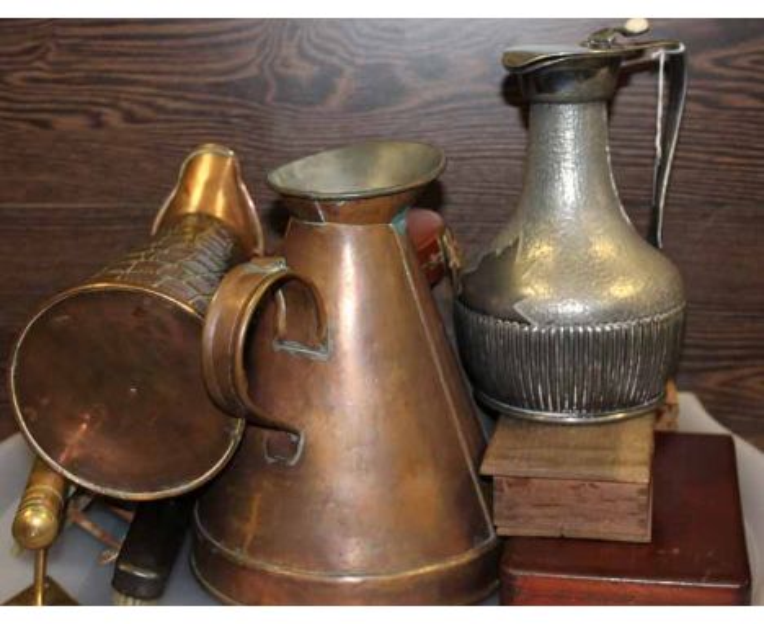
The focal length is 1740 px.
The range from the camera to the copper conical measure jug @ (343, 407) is 1143 mm.
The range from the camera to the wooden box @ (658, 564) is 1139 mm.
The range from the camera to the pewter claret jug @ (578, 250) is 1190 mm.
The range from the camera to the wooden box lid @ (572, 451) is 1176 mm.
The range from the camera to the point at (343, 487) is 1140 mm.
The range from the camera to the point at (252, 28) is 1402 mm.
